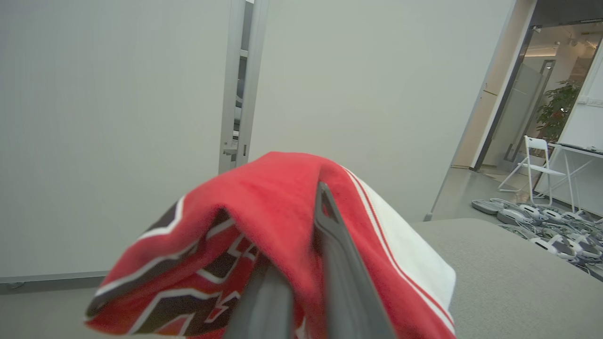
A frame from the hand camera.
Prompt: What's the range from the camera to the seat @ (509,264) in mm? Just the number.
Response: 568

Prompt: Tell me if pixel (464,228) is nearer to the camera than 2000mm.
Response: Yes.

Prompt: How much distance separates the camera from pixel (542,225) in mm? Just the number.
Response: 1825

Prompt: What distance separates pixel (249,119) from the camera in mm? Just the number.
Response: 680

Prompt: closer to camera: pixel (539,58) or pixel (548,148)?
Response: pixel (548,148)

